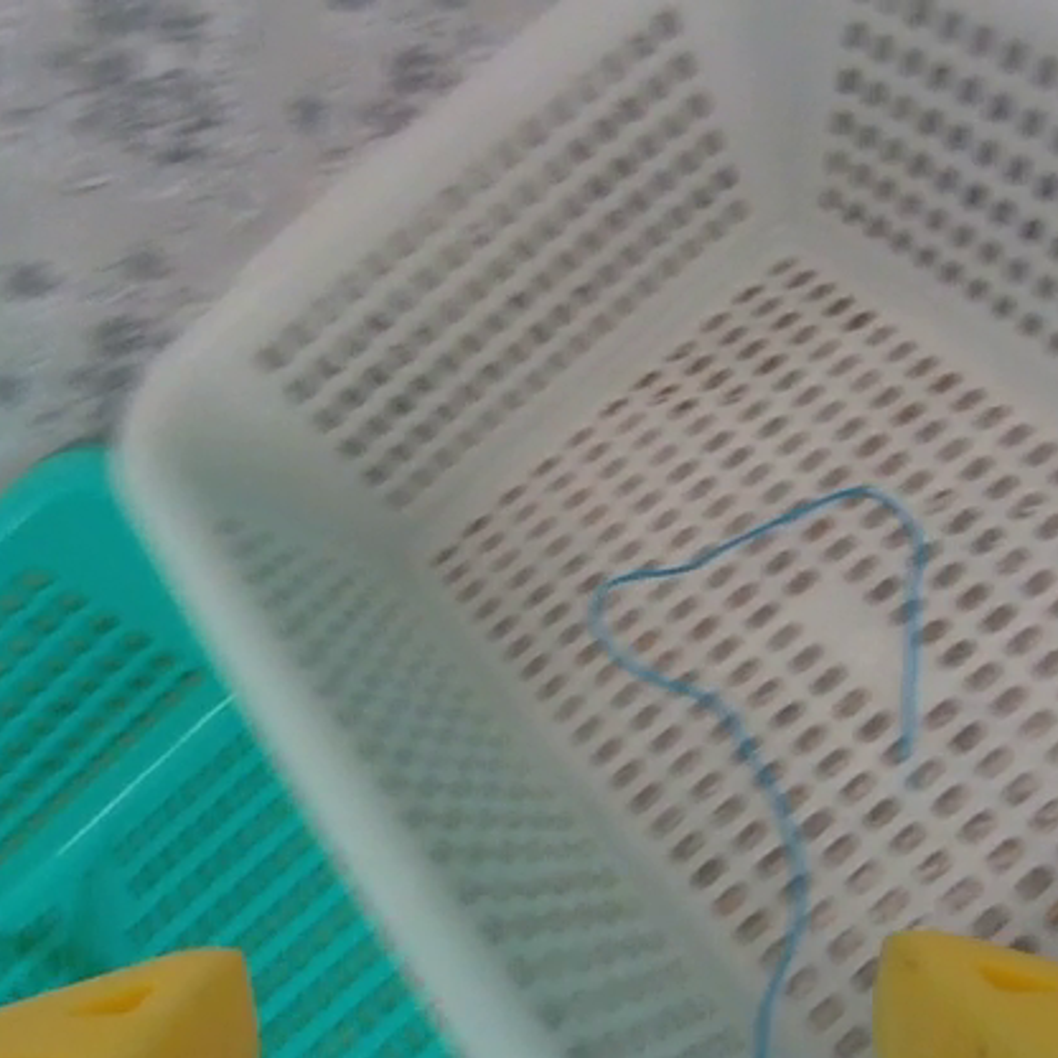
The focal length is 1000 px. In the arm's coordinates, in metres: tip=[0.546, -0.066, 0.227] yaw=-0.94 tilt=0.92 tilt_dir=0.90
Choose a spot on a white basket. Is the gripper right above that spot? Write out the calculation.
White basket: pixel (995, 260)
Spot straight below the gripper: (808, 1035)
Gap right in the picture ≈ 0.085 m
Gap up in the picture ≈ 0.211 m
Picture right, in the arm's axes = (cos(yaw), sin(yaw)) = (cos(-0.94), sin(-0.94)) = (0.590, -0.808)
Picture up, in the arm's axes = (-sin(yaw), cos(yaw)) = (0.808, 0.590)
Move = gap right × picture right + gap up × picture up = 0.085 × (0.590, -0.808) + 0.211 × (0.808, 0.590) = (0.221, 0.056) m
Goal = tip + move = (0.546, -0.066) + (0.221, 0.056) = (0.767, -0.010) m
Distance to move = √(0.221² + 0.056²) = 0.228 m
Lined up (within 0.02 m)? 0.228 ≥ 0.02, so no
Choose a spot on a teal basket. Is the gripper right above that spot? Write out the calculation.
Teal basket: pixel (6, 799)
Spot straight below the gripper: (808, 1035)
Gap right in the picture ≈ -0.259 m
Gap up in the picture ≈ 0.081 m
Picture right, in the arm's axes = (cos(yaw), sin(yaw)) = (cos(-0.94), sin(-0.94)) = (0.590, -0.808)
Picture up, in the arm's axes = (-sin(yaw), cos(yaw)) = (0.808, 0.590)
Move = gap right × picture right + gap up × picture up = -0.259 × (0.590, -0.808) + 0.081 × (0.808, 0.590) = (-0.087, 0.257) m
Goal = tip + move = (0.546, -0.066) + (-0.087, 0.257) = (0.459, 0.191) m
Distance to move = √((-0.087)² + 0.257²) = 0.271 m
Lined up (within 0.02 m)? 0.271 ≥ 0.02, so no
